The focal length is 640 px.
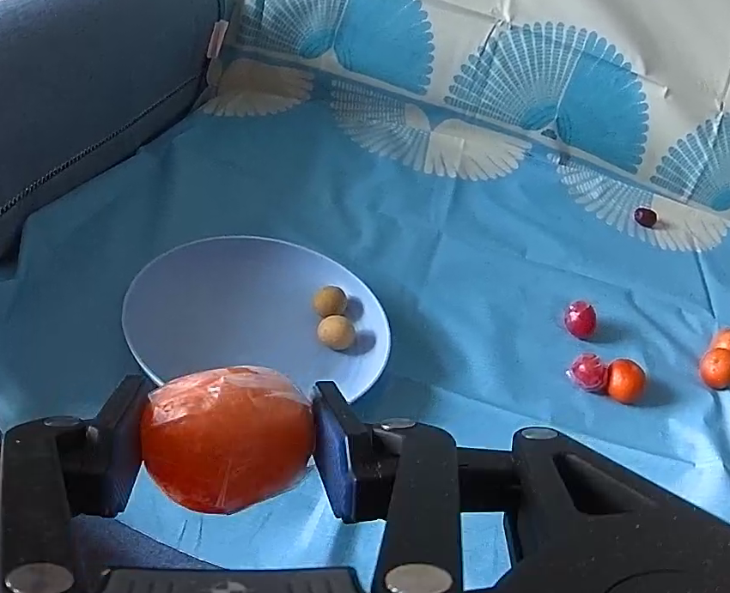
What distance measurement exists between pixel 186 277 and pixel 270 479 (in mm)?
393

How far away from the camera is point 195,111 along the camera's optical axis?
765mm

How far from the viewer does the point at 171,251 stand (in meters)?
0.493

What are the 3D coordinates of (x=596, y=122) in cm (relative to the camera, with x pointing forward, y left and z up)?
(77.1, -30.5, 21.4)

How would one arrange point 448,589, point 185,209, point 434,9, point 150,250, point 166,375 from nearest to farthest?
point 448,589 < point 166,375 < point 150,250 < point 185,209 < point 434,9

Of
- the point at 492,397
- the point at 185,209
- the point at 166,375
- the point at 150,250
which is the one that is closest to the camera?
the point at 166,375

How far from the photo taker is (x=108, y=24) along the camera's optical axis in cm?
59.2

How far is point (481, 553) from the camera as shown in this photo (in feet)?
1.222

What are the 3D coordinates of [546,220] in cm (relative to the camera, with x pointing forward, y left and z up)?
(69.8, -20.5, 8.1)

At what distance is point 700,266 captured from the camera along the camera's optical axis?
68.4cm

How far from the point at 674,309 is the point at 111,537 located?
557mm

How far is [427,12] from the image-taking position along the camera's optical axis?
75.2 centimetres

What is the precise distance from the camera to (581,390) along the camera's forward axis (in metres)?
0.507

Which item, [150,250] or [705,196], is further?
[705,196]

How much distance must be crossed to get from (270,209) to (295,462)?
512mm

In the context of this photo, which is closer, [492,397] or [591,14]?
[492,397]

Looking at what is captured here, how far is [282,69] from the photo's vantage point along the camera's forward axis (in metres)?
0.816

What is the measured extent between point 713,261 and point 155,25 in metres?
0.716

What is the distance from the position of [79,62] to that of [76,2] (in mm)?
90

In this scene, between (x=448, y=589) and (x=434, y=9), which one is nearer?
(x=448, y=589)

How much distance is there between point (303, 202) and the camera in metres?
0.639

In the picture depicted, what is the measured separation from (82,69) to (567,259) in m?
0.521

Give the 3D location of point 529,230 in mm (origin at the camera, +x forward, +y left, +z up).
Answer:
(677, -179, 68)
